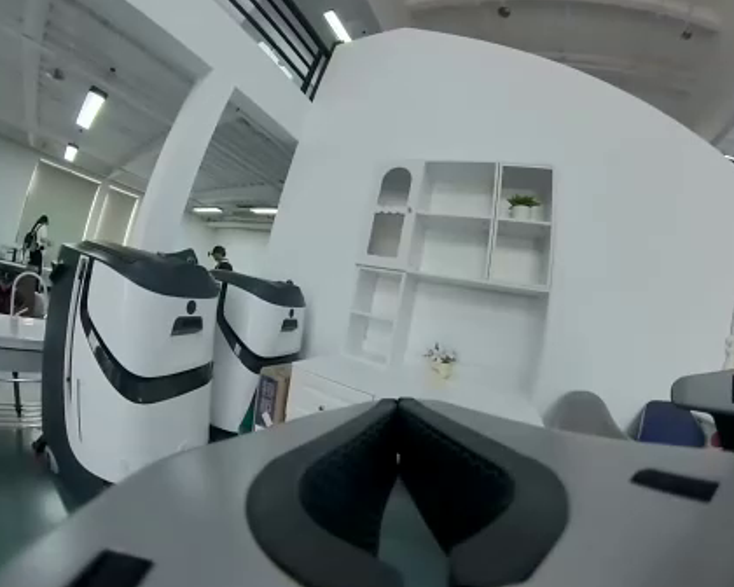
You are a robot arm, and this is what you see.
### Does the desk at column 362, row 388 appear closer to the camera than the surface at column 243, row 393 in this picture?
yes

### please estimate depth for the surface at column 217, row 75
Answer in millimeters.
I'd say 1355mm.

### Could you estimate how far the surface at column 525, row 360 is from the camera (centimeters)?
Maybe 119.0cm.

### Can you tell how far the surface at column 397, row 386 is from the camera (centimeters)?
Maybe 104.1cm.

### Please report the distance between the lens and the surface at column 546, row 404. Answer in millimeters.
1121mm.

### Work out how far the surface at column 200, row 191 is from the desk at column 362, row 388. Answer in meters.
~5.509m

